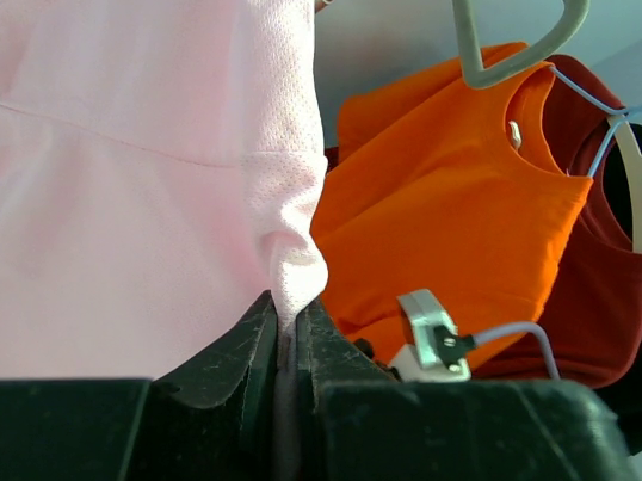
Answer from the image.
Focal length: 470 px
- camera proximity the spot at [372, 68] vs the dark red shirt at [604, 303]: the dark red shirt at [604, 303]
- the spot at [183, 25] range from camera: 17 centimeters
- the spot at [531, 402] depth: 3 centimeters
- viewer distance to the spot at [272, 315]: 12 centimeters
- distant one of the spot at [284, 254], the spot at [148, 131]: the spot at [148, 131]
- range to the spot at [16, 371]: 19 centimeters
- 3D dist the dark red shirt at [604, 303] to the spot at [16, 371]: 42 centimeters
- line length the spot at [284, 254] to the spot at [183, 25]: 11 centimeters
